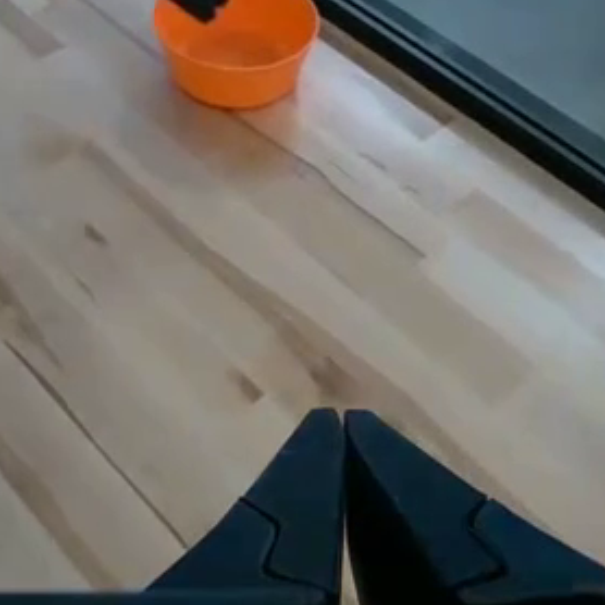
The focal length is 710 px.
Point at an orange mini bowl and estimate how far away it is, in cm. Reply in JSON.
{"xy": [266, 29], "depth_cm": 54.5}
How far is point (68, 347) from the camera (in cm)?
40.2
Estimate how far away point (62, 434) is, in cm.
37.4
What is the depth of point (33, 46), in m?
0.538
